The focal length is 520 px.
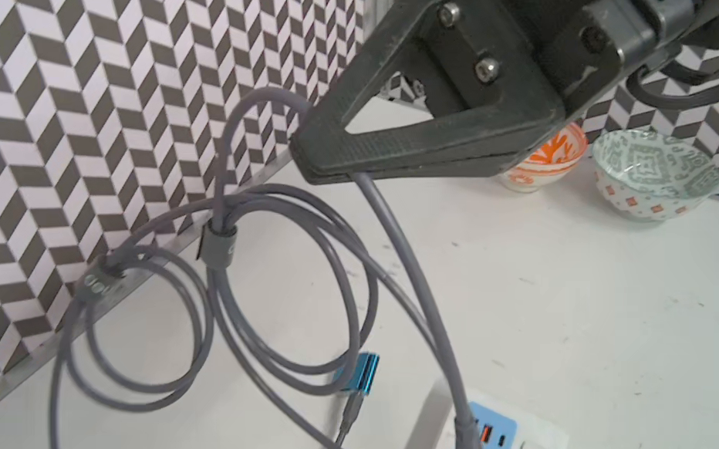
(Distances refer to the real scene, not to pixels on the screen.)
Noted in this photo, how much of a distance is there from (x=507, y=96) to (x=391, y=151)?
39 millimetres

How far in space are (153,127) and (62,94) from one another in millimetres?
100

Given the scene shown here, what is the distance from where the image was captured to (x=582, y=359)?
1.476 feet

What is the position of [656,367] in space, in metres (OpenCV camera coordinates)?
(0.235, 0.105, 0.447)

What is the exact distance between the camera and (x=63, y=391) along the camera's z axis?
415mm

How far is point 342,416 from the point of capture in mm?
402

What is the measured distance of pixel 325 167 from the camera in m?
0.162

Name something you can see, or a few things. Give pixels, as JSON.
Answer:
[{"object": "blue-cased plug", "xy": [361, 376]}]

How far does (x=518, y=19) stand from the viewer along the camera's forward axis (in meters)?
0.167

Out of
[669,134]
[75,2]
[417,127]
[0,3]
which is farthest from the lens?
[669,134]

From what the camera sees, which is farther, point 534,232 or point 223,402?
point 534,232

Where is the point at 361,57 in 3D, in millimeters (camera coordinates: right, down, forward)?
(1, -52, 171)

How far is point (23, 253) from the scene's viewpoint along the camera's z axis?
1.334 ft

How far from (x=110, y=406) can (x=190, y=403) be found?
0.211 feet

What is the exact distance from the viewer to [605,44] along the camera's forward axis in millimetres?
146

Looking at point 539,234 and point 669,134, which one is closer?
point 539,234

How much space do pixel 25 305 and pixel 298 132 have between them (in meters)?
0.383

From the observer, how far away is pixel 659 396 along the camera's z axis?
0.430 meters
